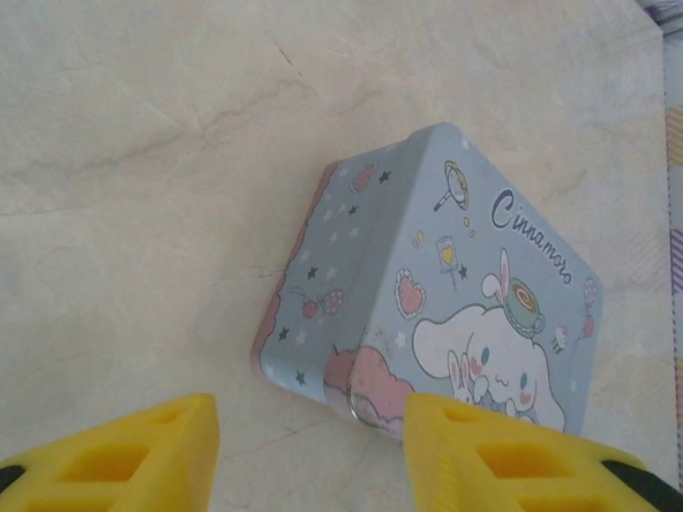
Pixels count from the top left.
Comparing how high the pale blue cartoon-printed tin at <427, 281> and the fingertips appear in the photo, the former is higher.
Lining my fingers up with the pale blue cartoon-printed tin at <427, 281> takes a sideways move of 0.05 meters to the right.
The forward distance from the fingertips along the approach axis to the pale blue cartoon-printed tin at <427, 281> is 0.09 meters.
